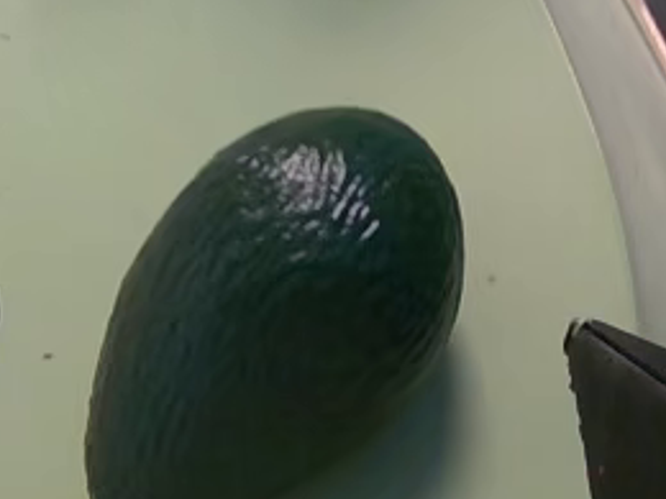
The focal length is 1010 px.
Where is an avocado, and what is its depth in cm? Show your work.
Location: (277, 318)
Opposite edges: (146, 238), (380, 421)
Span in pixels = √((380 - 146)² + (421 - 238)²) = 297 px
Real span ≈ 5.2 cm
Distance from the camera = focal length × real span / span in pixels = 1010 × 5.2 / 297 = 17.7 cm
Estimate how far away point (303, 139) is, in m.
0.173
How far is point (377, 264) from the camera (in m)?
0.164
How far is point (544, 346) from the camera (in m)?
0.201
